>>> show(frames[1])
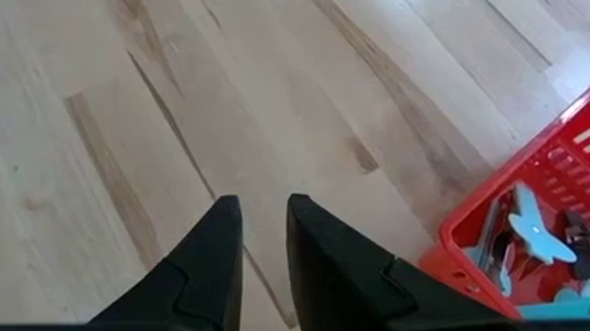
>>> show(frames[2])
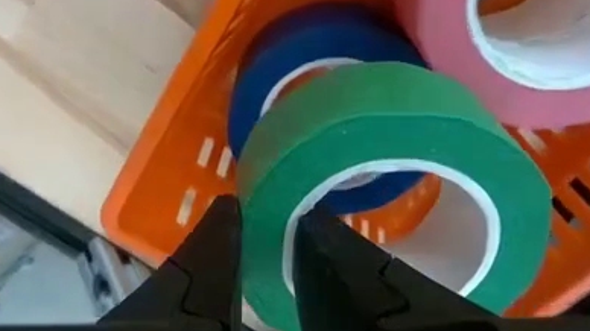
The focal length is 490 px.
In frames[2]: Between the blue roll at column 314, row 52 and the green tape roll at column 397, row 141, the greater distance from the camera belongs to the blue roll.
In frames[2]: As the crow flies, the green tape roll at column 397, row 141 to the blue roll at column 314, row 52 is forty-one millimetres.
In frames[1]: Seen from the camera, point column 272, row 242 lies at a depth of two hundred forty-one millimetres.
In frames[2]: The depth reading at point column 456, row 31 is one hundred millimetres.
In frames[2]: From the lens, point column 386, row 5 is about one hundred forty-two millimetres away.
